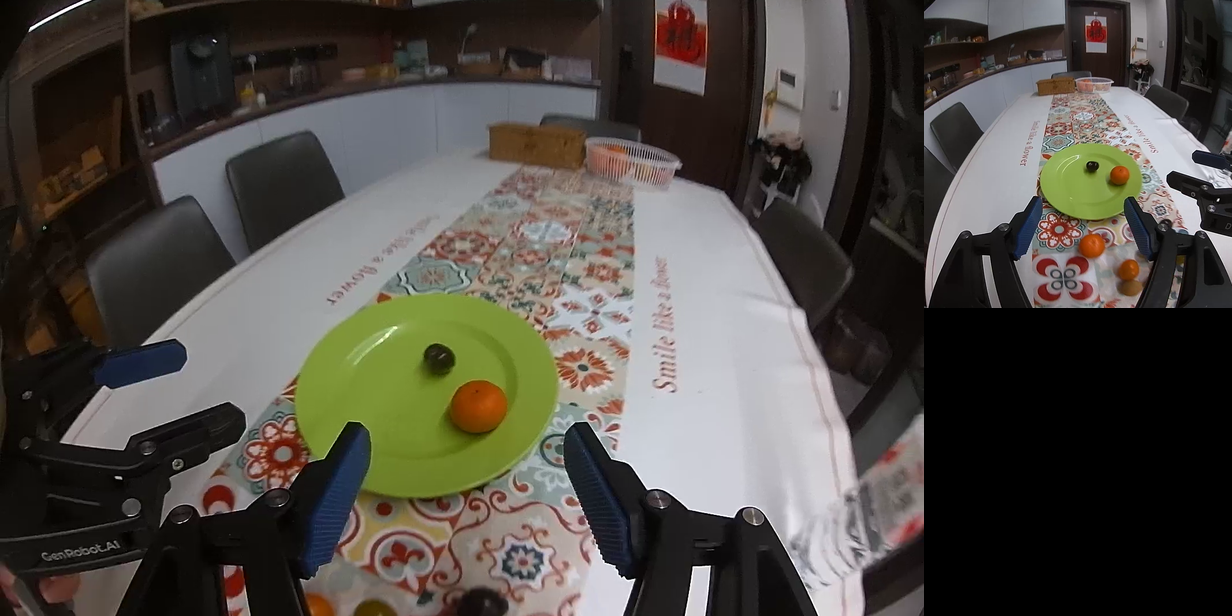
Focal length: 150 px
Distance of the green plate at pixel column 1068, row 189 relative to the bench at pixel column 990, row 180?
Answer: 22 centimetres.
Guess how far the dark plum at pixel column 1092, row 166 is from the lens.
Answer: 32 centimetres.
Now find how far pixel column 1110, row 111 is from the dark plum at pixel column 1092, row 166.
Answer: 41 centimetres.
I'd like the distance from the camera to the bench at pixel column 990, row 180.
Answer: 33 centimetres.
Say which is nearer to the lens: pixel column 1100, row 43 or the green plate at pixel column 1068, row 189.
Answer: The green plate at pixel column 1068, row 189.
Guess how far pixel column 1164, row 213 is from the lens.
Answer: 24 centimetres.
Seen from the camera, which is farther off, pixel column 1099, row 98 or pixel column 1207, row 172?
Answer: Pixel column 1099, row 98.
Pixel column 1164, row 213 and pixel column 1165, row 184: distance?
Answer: 8 centimetres.
